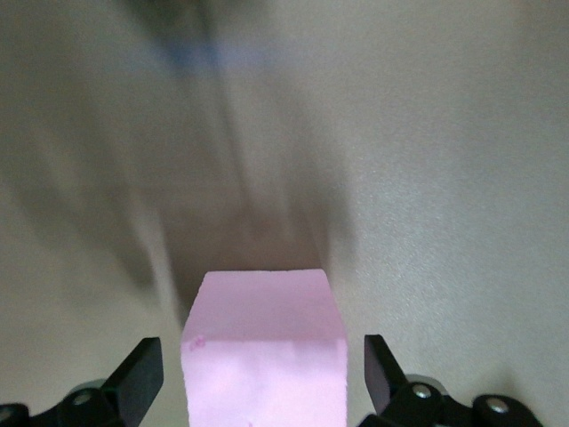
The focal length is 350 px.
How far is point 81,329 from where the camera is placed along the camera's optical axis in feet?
0.640

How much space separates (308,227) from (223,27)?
10.2 centimetres

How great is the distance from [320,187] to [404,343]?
4.08 inches

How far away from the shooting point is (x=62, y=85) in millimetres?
162

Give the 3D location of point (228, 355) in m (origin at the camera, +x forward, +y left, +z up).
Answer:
(0.127, 0.021, -0.052)

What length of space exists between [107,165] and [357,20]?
138 mm

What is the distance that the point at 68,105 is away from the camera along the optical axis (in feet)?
0.538

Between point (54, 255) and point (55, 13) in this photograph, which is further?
point (54, 255)

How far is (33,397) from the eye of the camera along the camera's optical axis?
0.682ft

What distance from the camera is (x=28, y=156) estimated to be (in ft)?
0.559

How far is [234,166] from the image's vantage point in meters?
0.170

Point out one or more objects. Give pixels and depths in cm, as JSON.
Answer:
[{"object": "pink block", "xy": [264, 355], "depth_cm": 12.7}]

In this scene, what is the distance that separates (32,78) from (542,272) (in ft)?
0.906

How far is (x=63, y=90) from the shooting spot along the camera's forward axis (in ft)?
0.532

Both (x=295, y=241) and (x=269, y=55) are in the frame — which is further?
(x=295, y=241)

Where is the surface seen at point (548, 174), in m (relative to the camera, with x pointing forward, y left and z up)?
(0.170, -0.131, 0.020)

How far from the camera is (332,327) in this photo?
0.437ft
